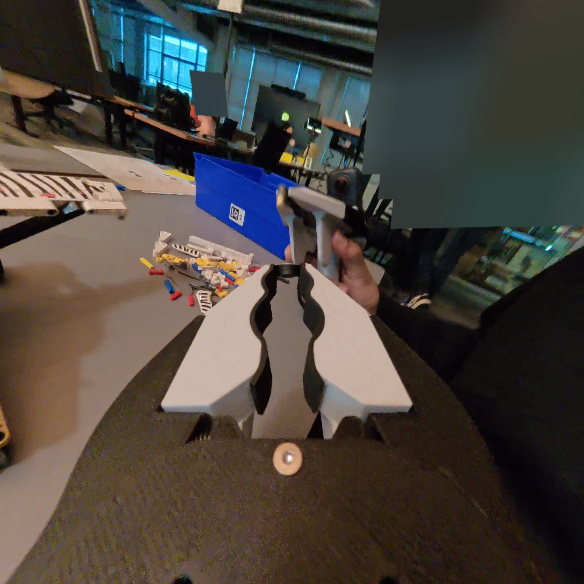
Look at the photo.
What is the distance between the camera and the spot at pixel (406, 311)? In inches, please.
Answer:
12.0 in
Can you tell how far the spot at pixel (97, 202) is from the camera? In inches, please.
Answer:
7.8 in
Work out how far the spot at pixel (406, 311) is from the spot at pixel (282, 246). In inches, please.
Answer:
8.9 in
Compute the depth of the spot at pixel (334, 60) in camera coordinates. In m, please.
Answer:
4.878 m
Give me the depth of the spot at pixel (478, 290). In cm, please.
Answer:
370.8 cm
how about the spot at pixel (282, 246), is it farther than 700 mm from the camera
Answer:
no
